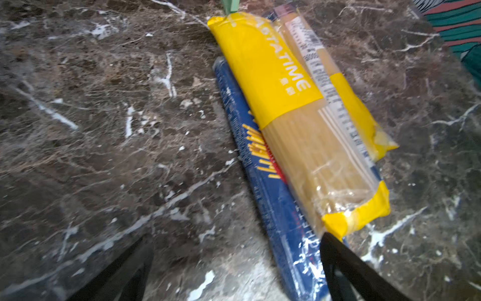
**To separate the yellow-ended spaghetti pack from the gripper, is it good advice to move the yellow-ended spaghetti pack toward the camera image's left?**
No.

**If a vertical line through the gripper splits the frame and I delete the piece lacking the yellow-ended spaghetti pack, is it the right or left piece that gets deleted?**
Left.

